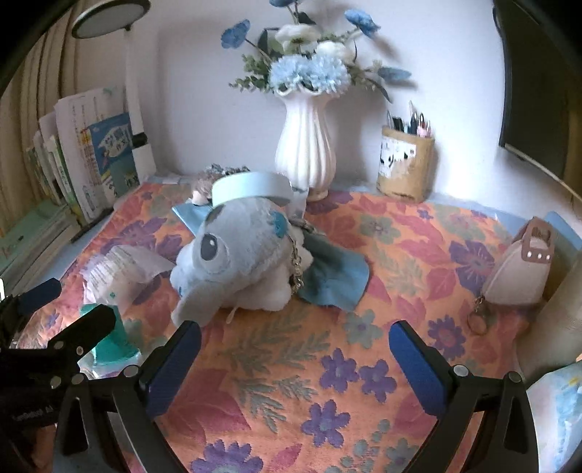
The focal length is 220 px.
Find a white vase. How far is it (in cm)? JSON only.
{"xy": [305, 145], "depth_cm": 27.6}
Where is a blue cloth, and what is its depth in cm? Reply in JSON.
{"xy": [335, 276], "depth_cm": 20.1}
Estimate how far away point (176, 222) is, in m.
0.30
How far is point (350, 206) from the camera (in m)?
0.32
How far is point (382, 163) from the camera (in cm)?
33.8
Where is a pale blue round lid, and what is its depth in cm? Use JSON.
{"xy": [251, 185], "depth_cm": 15.5}
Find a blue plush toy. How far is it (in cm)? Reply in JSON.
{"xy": [236, 265], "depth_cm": 12.7}
